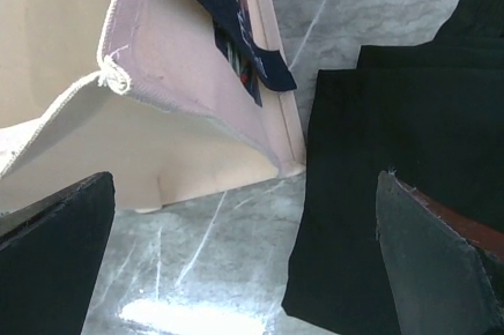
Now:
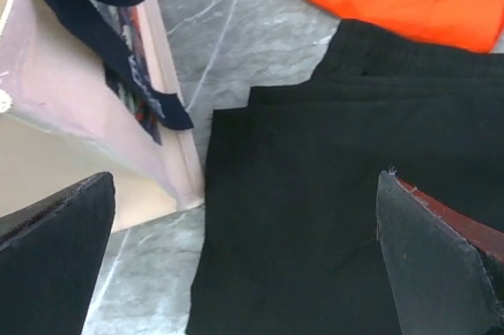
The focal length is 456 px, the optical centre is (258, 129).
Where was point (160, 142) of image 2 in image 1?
[260, 104]
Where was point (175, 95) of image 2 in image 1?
[277, 52]
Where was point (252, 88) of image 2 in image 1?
[363, 47]
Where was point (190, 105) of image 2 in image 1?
[292, 64]
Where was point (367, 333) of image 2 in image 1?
hidden
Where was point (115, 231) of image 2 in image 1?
[209, 194]
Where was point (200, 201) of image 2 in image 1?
[301, 169]
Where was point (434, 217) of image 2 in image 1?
on the gripper
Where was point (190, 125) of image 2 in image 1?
[292, 86]
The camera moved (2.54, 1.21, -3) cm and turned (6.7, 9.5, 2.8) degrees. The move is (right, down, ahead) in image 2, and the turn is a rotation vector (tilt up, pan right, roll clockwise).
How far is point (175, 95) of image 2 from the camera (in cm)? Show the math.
In image 1: (277, 52)
Lens distortion: small
With the camera's turn undone = (277, 52) rotated by (-6.7, -9.5, -2.8) degrees = (199, 107)
Disparity in x = 199 − 175 = 24 px
Pixels from centre = 199 − 258 = -59 px
Depth = (focal length × move right − pixels from centre × move ahead) ÷ disparity = (456 × 2.54 − (-59) × (-3)) ÷ 24 = (1158.24 − 177) ÷ 24 = 981.24 ÷ 24 = 40.9 cm
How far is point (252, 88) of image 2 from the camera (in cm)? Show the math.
In image 1: (363, 47)
Lens distortion: small
With the camera's turn undone = (363, 47) rotated by (-6.7, -9.5, -2.8) degrees = (282, 99)
Disparity in x = 282 − 252 = 30 px
Pixels from centre = 282 − 258 = 24 px
Depth = (focal length × move right − pixels from centre × move ahead) ÷ disparity = (456 × 2.54 − 24 × (-3)) ÷ 30 = (1158.24 − (-72)) ÷ 30 = 1230.24 ÷ 30 = 41.0 cm
